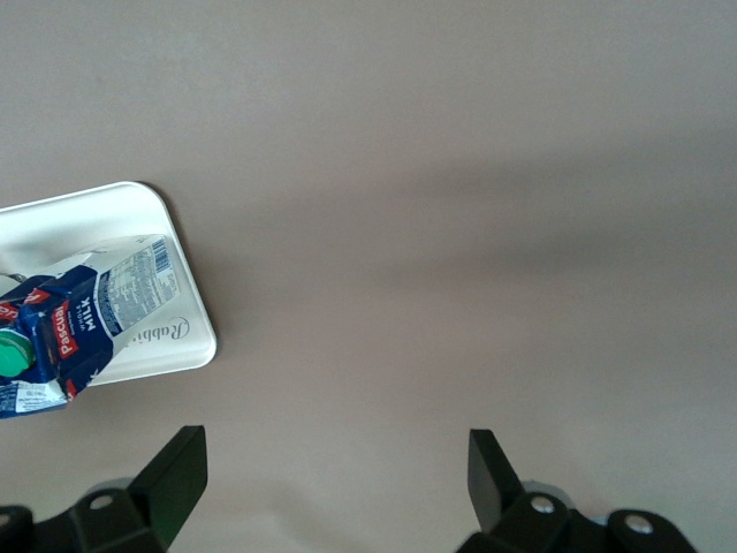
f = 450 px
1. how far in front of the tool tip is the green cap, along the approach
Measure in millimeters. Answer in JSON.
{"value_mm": 135}
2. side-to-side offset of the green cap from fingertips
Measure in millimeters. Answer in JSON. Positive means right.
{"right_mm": -226}
